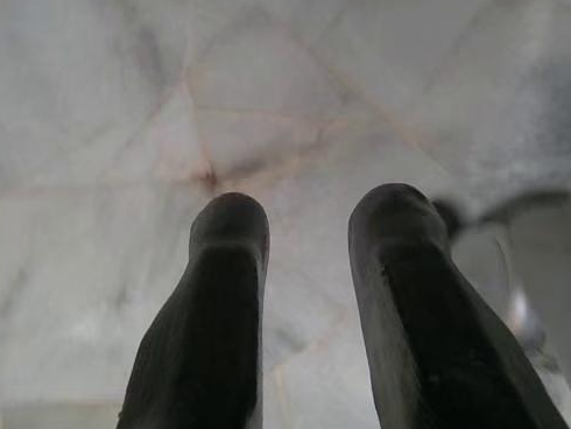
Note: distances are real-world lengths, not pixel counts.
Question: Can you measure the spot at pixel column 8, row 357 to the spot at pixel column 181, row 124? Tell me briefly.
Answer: About 0.399 m apart.

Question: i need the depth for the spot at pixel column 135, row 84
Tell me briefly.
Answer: Somewhere near 0.594 m.

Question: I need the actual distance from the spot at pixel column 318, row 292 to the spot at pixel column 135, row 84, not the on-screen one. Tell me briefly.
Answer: 0.348 m or so.

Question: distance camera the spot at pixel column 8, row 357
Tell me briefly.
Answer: About 0.647 m.

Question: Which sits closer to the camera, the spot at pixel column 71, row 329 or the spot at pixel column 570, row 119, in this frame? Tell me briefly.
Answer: Should be the spot at pixel column 570, row 119.

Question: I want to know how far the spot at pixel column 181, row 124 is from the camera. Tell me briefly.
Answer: Its depth is about 0.593 m.

